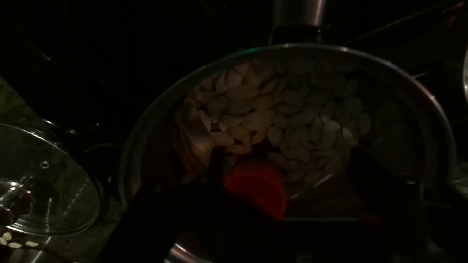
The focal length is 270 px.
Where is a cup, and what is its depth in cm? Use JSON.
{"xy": [259, 186], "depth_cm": 21.5}
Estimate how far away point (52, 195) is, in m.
0.369
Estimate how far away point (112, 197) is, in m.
0.366
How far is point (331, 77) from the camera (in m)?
0.193
